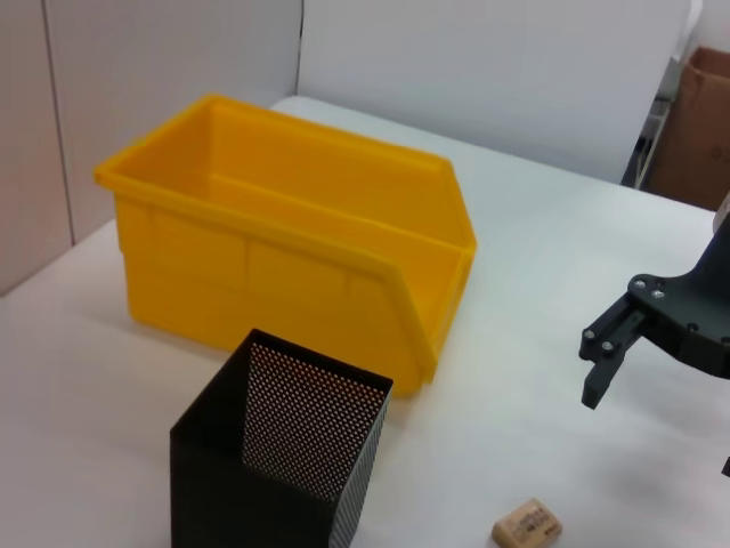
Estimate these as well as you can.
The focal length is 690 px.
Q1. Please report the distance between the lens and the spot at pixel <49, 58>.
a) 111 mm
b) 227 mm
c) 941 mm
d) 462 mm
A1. d

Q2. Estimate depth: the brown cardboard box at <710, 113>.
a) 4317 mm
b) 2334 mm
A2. b

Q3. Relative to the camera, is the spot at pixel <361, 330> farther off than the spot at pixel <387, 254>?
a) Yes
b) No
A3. b

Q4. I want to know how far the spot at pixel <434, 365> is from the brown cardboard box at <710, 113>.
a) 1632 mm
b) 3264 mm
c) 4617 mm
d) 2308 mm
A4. d

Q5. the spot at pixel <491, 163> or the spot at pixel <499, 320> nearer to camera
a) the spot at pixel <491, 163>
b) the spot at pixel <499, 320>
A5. b

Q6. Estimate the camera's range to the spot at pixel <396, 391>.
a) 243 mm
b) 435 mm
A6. b

